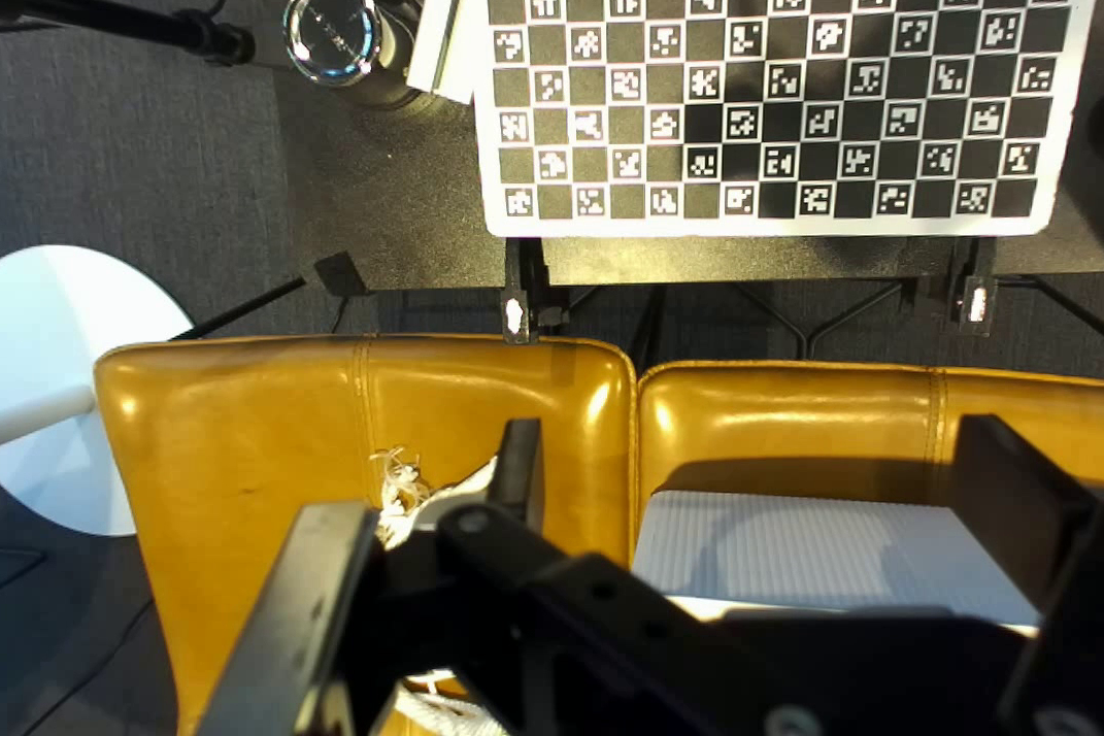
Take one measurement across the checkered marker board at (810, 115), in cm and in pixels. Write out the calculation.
Physical size ≈ 29.2 cm
Opposite edges: (476, 115), (1070, 115)
Size in the image = 1070 - 476 = 594 px
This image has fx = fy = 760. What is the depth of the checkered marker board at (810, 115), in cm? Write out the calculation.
Depth = focal length · physical size / size in the image = 760 · 29.2 / 594 = 37.4 cm
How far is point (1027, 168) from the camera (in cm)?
37.3
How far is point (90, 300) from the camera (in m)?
1.46
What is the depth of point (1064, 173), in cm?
44.5
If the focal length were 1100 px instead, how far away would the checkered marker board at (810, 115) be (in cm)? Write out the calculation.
Depth = focal length · physical size / size in the image = 1100 · 29.2 / 594 = 54.1 cm
